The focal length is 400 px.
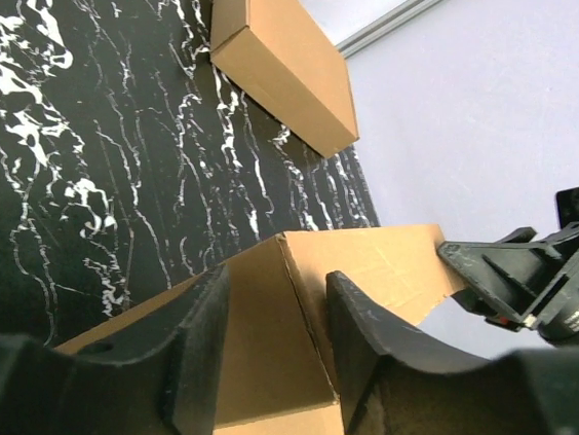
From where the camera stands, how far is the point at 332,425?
427 millimetres

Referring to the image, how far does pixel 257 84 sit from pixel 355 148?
335 millimetres

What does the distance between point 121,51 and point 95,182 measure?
0.464 ft

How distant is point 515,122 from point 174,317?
2.485 feet

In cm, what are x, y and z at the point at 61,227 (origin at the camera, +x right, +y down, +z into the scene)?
(-15.3, 0.7, 26.4)

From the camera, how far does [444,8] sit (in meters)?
0.76

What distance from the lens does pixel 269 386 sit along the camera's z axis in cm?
14.5

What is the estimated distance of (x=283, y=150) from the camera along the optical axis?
553 mm

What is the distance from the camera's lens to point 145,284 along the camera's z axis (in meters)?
0.30

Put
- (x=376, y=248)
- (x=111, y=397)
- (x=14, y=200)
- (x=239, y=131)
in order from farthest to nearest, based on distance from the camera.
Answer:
1. (x=239, y=131)
2. (x=14, y=200)
3. (x=376, y=248)
4. (x=111, y=397)

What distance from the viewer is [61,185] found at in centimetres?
27.4

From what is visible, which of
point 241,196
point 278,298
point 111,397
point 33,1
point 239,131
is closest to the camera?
point 111,397

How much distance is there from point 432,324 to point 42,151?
711 millimetres

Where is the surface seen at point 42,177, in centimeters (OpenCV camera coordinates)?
(-16.6, -2.7, 26.5)

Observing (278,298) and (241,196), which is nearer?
(278,298)

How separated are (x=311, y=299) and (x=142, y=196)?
0.755 ft

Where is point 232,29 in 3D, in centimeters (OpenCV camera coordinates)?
(-6.6, -21.6, 46.2)

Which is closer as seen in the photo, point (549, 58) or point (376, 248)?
point (376, 248)

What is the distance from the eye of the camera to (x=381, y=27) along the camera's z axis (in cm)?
81.0

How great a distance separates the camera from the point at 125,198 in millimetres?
314

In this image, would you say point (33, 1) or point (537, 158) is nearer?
point (33, 1)

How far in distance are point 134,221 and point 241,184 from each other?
15.4 centimetres

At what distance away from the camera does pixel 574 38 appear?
0.65 metres
